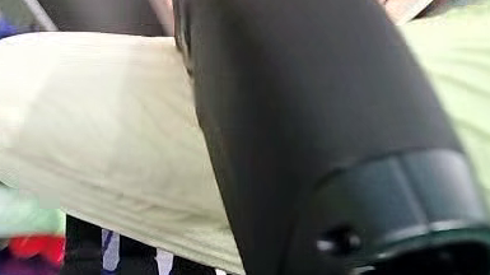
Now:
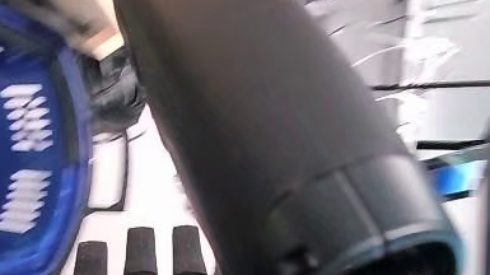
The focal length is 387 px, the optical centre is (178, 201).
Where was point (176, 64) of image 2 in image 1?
on the gripper
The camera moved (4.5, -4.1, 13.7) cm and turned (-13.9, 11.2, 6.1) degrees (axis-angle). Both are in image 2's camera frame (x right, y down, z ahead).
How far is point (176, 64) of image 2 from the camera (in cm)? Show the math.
Match in image 1: it moves with the camera, so can't triangulate
Estimated depth ≈ 6.8 cm
